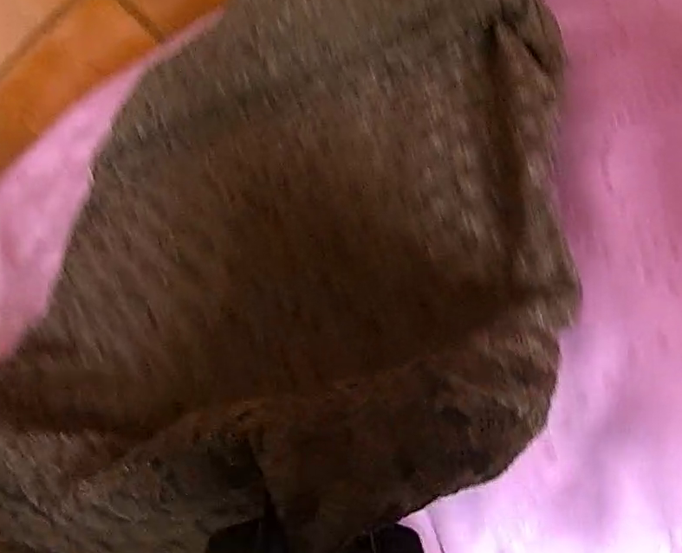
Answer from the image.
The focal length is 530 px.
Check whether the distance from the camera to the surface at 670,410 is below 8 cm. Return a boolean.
False
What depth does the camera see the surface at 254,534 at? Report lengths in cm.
9.3 cm.
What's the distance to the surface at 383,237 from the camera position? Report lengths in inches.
9.4 in.
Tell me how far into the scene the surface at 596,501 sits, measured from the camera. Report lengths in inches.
5.7 in.
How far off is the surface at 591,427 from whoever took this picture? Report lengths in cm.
15.2 cm.
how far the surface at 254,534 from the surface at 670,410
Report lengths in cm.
13.0 cm.
